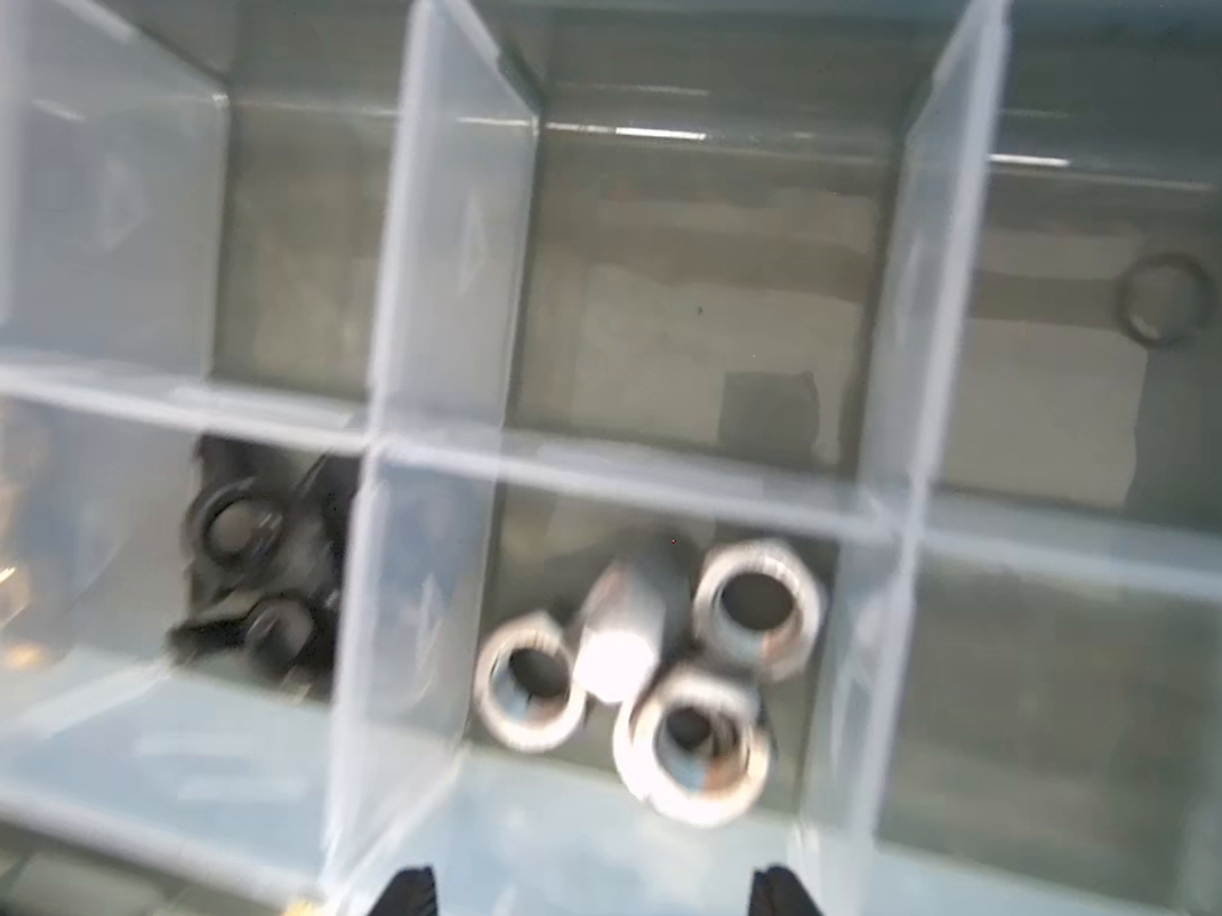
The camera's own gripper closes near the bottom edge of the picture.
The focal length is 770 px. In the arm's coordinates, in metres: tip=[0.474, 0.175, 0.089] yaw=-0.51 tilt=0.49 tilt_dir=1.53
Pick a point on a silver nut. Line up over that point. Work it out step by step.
Silver nut: at (529, 698)
Where the gripper would land: (648, 744)
Offset right in the image ≈ -0.027 m
Offset up in the image ≈ 0.003 m
Image right, in the arm's axes = (cos(yaw), sin(yaw)) = (cos(-0.51), sin(-0.51)) = (0.873, -0.488)
Image up, in the arm's axes = (-sin(yaw), cos(yaw)) = (0.488, 0.873)
Move = offset right * image right + offset up * image up = -0.027 * (0.873, -0.488) + 0.003 * (0.488, 0.873) = (-0.022, 0.016) m
Goal = tip + move = (0.474, 0.175) + (-0.022, 0.016) = (0.452, 0.191) m
Length of the move = sqrt((-0.022)^2 + 0.016^2) = 0.027 m
Lined up before moving (within 0.02 m)? 0.027 >= 0.02, so no
